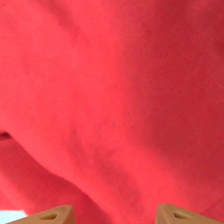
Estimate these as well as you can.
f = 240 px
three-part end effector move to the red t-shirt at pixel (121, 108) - 0.3 centimetres to the right; 2.2 centimetres up; 6.2 centimetres forward
